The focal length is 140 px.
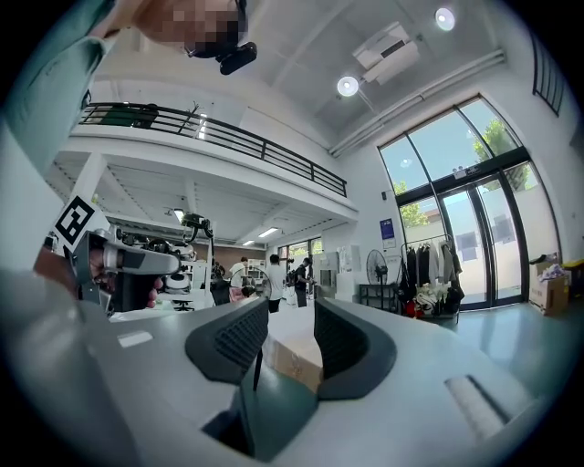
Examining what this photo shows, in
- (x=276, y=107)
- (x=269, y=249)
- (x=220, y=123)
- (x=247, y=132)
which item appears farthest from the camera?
(x=269, y=249)

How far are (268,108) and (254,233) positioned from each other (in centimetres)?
394.7

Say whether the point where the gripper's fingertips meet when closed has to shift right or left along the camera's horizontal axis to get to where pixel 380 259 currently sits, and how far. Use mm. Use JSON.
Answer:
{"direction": "right", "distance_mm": 1722}

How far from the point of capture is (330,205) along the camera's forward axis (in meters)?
2.941

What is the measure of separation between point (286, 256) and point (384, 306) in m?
4.677

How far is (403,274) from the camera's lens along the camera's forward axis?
2.256 metres

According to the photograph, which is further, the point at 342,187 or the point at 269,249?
the point at 269,249

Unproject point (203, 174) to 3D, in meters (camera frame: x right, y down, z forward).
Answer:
(-1.258, -0.787, 1.644)

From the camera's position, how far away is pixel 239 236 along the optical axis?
5.987 meters

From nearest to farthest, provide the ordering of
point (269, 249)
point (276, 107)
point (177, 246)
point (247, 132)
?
point (177, 246)
point (247, 132)
point (276, 107)
point (269, 249)

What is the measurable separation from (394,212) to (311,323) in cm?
306.1

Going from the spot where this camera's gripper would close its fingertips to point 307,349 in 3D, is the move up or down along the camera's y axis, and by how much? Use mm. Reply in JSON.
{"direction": "down", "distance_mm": 507}

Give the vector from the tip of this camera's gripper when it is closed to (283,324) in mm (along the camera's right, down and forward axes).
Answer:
(-57, 613, 748)

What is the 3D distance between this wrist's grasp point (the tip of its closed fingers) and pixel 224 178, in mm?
2096

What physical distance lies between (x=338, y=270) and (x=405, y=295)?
1.650 meters

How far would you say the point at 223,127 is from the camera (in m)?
2.145

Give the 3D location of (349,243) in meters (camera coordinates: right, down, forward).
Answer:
(1.567, 0.375, 3.607)

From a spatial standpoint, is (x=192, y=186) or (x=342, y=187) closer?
(x=192, y=186)

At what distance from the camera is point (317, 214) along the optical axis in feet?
12.709

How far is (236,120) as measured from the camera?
8.391 feet

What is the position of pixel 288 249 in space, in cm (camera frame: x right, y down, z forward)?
(-17.1, 90.0, 639.6)

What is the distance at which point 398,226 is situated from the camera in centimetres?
258.4

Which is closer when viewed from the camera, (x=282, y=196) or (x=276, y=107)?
(x=282, y=196)

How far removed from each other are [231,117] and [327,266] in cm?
450.4

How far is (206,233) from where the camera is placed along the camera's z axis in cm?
153.4

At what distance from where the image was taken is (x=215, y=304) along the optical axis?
2.186 m

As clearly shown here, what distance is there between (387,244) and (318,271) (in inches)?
79.16
